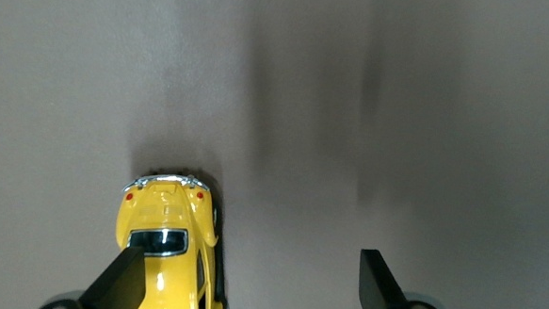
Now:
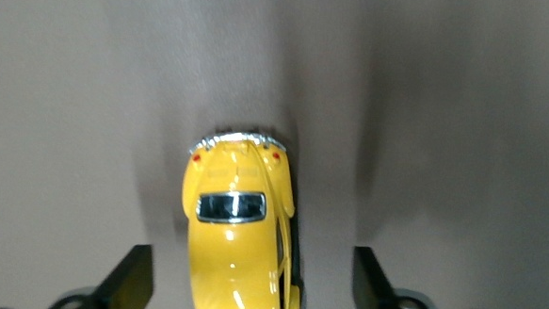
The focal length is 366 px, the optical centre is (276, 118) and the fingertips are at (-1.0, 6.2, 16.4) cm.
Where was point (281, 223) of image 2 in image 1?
[202, 254]
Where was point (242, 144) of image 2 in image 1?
[170, 184]
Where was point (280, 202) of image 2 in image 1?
[202, 235]
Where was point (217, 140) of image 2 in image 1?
[148, 180]
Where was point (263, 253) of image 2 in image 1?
[185, 281]
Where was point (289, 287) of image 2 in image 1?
[210, 306]
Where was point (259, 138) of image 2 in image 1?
[185, 179]
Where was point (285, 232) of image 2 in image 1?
[206, 260]
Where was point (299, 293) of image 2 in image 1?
[223, 308]
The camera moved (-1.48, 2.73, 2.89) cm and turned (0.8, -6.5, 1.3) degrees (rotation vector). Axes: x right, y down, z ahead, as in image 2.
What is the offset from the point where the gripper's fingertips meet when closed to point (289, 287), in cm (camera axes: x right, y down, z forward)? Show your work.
Match in image 1: (210, 306)
Lens distortion: small
Corrected for the turn = (210, 306) rotated by (-0.8, 6.5, -1.3) degrees = (256, 311)
Disparity in x = 256 - 289 = -33 px
Pixels from centre = 256 - 276 = -20 px
Depth = (focal length * move right - pixels from centre * move ahead) / disparity = (366 * (-1.48) - (-20) * 2.89) / (-33) = (-541.68 - (-57.8)) / (-33) = -483.88 / (-33) = 14.7 cm
Right of the camera = (x - centre x) * depth / focal length = (289 - 276) * 14.7 / 366 = 0.5 cm
Down from the camera = (y - centre y) * depth / focal length = (287 - 118) * 14.7 / 366 = 6.8 cm
From the fingertips = (right, down, depth) - fingertips = (0.5, 6.8, 14.7) - (-1.0, 6.2, 16.4) = (1.5, 0.6, -1.7) cm
Between the fingers? yes
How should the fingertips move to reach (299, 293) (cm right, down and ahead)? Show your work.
Match in image 1: (223, 308)
Lens distortion: small
Corrected for the turn = (223, 308) rotated by (-0.8, 6.5, -1.3) degrees = (269, 313)
Disparity in x = 269 - 299 = -30 px
Pixels from centre = 269 - 276 = -7 px
Depth = (focal length * move right - pixels from centre * move ahead) / disparity = (366 * (-1.48) - (-7) * 2.89) / (-30) = (-541.68 - (-20.23)) / (-30) = -521.45 / (-30) = 17.4 cm
Right of the camera = (x - centre x) * depth / focal length = (299 - 276) * 17.4 / 366 = 1.1 cm
Down from the camera = (y - centre y) * depth / focal length = (293 - 118) * 17.4 / 366 = 8.3 cm
From the fingertips = (right, down, depth) - fingertips = (1.1, 8.3, 17.4) - (-1.0, 6.2, 16.4) = (2.1, 2.1, 1.0) cm
Between the fingers? no
